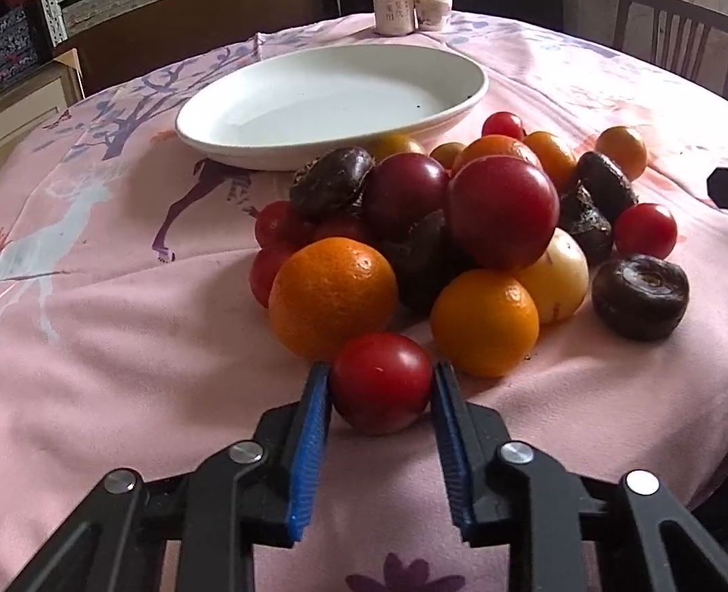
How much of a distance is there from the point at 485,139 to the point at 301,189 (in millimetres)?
84

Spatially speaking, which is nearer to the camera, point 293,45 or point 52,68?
point 293,45

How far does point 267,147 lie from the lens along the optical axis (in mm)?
228

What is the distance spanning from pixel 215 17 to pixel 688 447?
56.60 inches

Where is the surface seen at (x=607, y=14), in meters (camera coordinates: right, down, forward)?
(0.951, -1.090, 1.156)

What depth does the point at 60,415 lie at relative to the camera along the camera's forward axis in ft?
0.487

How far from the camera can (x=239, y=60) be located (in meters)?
0.563

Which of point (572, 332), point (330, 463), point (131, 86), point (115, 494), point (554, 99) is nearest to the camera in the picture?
point (115, 494)

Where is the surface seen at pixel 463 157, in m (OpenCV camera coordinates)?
(0.043, -0.060, 0.172)

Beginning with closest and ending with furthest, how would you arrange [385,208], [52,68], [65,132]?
1. [385,208]
2. [65,132]
3. [52,68]

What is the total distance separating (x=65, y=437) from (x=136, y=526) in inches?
4.83

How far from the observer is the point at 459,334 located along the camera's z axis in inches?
5.09

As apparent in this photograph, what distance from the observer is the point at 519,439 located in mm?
117

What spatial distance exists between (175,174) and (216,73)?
34.3 centimetres

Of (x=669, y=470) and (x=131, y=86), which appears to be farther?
(x=131, y=86)

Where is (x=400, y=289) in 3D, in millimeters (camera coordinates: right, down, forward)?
(14, -3, 161)

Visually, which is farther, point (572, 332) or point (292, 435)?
point (572, 332)

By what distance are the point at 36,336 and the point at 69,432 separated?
0.079m

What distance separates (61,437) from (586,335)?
221 millimetres

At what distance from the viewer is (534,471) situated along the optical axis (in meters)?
0.068

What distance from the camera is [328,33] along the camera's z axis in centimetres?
62.7

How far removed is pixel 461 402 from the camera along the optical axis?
94 millimetres

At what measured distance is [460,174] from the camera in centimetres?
12.8
